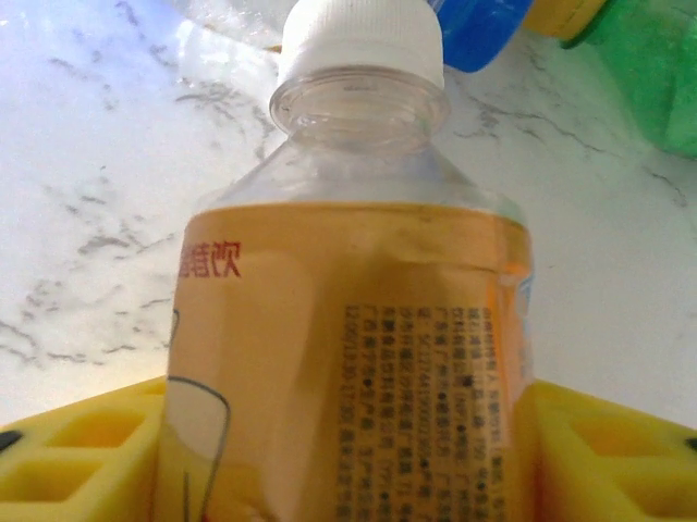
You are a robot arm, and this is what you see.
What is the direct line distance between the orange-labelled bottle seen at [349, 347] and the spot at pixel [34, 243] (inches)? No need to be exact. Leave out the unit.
3
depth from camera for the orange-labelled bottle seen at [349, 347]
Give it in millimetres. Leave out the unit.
57
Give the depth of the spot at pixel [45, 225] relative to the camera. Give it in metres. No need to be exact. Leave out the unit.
0.09
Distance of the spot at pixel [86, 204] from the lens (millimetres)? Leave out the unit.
94
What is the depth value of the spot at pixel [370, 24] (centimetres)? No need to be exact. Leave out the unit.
8
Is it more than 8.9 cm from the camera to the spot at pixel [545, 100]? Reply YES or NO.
YES
